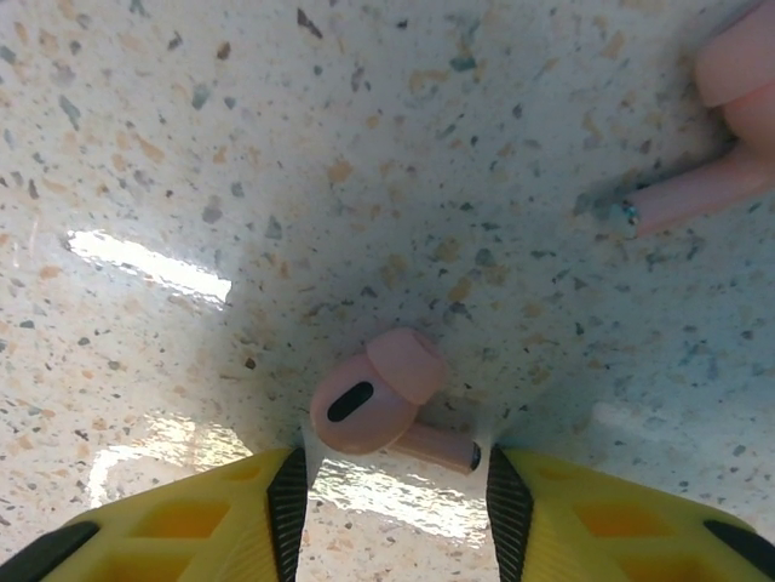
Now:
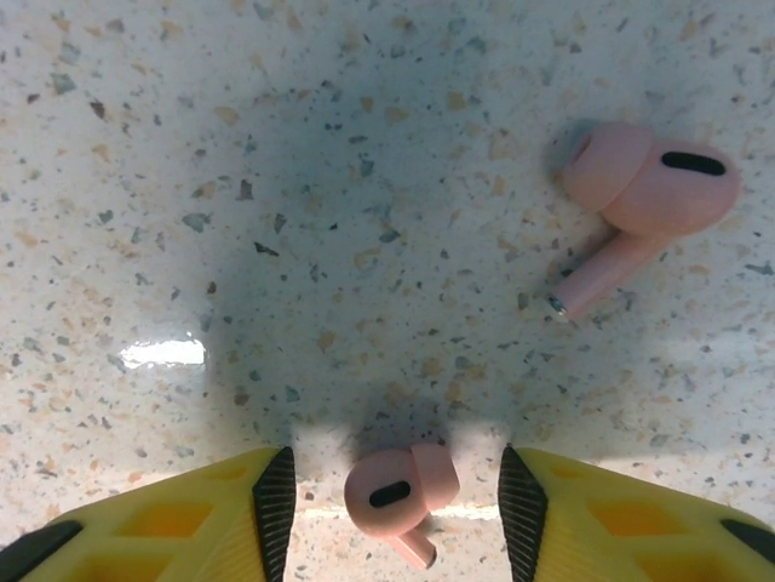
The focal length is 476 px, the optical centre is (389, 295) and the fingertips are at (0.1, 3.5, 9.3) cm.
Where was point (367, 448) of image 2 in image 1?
[338, 328]
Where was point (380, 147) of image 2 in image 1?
out of view
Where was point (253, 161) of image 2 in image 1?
out of view
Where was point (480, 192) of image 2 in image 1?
[590, 45]
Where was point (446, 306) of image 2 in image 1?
[494, 179]
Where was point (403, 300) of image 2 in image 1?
[448, 153]
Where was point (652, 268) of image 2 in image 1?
[734, 218]
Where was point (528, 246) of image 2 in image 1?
[615, 138]
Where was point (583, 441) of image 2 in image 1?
[575, 399]
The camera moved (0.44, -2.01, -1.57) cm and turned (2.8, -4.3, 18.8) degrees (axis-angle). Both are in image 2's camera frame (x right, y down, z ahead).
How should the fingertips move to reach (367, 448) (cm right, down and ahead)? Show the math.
Same point in image 1: (338, 328)
Lens distortion: small
Without the rotation = (338, 328) rotated by (-2.8, 4.3, -18.8) degrees = (390, 360)
Shift in y = 360 - 448 = -88 px
Pixels from centre = 360 - 295 = 65 px
Depth = (focal length * move down - pixels from centre * move ahead) / shift = (476 * (-2.01) - 65 * (-1.57)) / (-88) = (-956.76 - (-102.05)) / (-88) = -854.71 / (-88) = 9.7 cm
Right of the camera = (x - centre x) * depth / focal length = (367 - 389) * 9.7 / 476 = -0.4 cm
Down from the camera = (y - centre y) * depth / focal length = (448 - 295) * 9.7 / 476 = 3.1 cm
Offset = (right, down, depth) - fingertips = (-0.4, 3.1, 9.7) - (0.1, 3.5, 9.3) = (-0.5, -0.4, 0.4) cm
Is that point where the fingertips would close? maybe
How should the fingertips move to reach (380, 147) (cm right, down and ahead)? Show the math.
Same point in image 1: out of view, so can't triangulate
Depth: about 7.4 cm
Right of the camera = (x - centre x) * depth / focal length = (380 - 389) * 7.4 / 476 = -0.1 cm
Down from the camera = (y - centre y) * depth / focal length = (147 - 295) * 7.4 / 476 = -2.3 cm
Offset = (right, down, depth) - fingertips = (-0.1, -2.3, 7.4) - (0.1, 3.5, 9.3) = (-0.2, -5.8, -1.9) cm
Is that point where the fingertips would close? no
